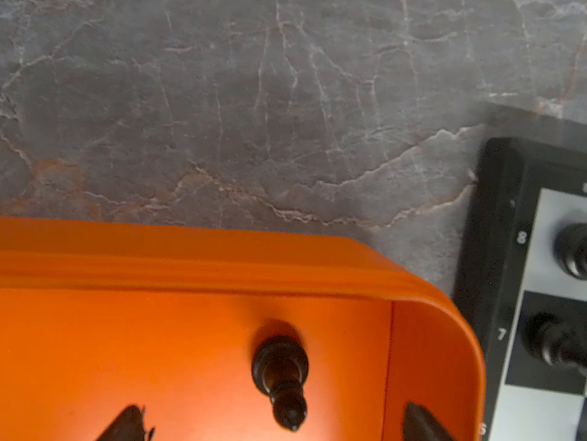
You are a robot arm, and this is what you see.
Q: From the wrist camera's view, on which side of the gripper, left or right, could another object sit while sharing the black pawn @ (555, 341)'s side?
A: right
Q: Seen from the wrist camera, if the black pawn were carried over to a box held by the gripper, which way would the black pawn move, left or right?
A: left
